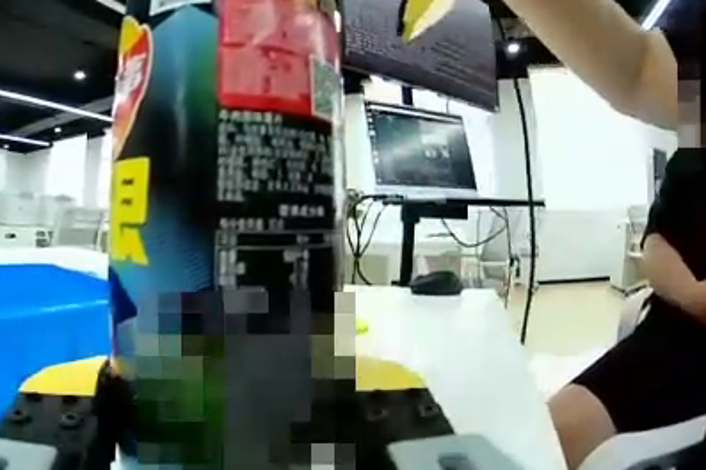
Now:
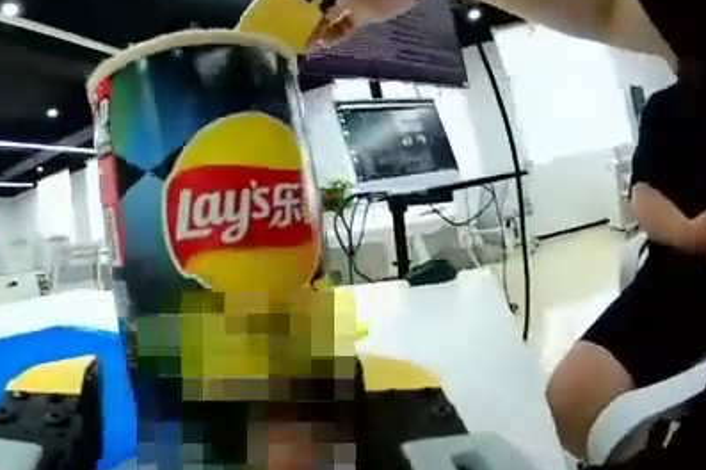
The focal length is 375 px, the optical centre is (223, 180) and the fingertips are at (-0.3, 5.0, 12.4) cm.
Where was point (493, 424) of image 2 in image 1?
[482, 429]
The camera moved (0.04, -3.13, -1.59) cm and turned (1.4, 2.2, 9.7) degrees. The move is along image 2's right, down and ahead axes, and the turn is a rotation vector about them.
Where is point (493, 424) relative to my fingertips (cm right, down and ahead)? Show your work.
Match in image 1: (482, 429)
Lens distortion: too large to triangulate
Depth ≈ 15.0 cm
Right of the camera ≈ 17.0 cm
Down from the camera ≈ 15.3 cm
From the fingertips = (right, down, depth) − fingertips = (17.0, 15.3, 15.0) − (-0.3, 5.0, 12.4) = (17.3, 10.3, 2.6) cm
If I closed now, would that point be between the fingertips? no
